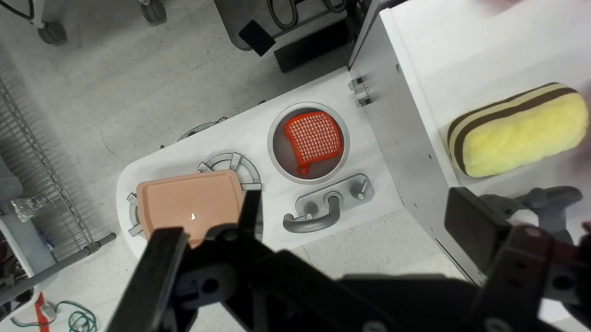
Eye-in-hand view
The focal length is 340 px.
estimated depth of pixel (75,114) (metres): 1.165
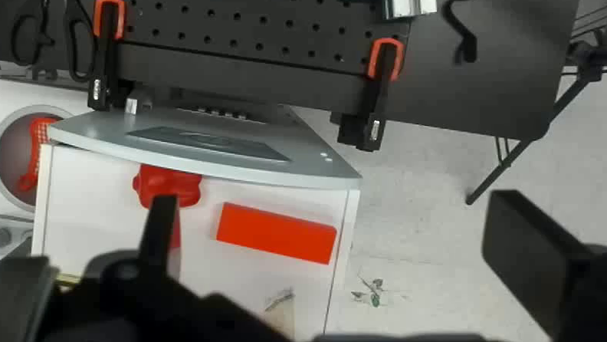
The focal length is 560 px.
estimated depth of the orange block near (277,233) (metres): 0.440
